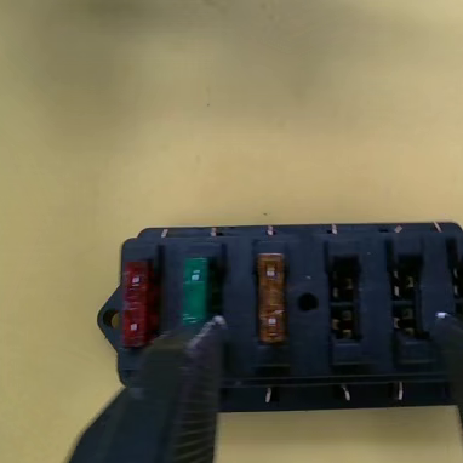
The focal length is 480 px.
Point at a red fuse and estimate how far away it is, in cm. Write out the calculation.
Position in the image: (139, 320)
Edge pixels: (139, 261), (139, 346)
Apparent size = 346 - 261 = 85 px
Real size ≈ 2.0 cm
Depth = focal length * real size / apparent size = 480 * 2.0 / 85 = 11.3 cm
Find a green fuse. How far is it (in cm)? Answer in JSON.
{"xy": [196, 267], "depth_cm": 11.5}
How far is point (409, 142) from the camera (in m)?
0.167
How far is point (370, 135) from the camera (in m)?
0.166
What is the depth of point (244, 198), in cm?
15.3
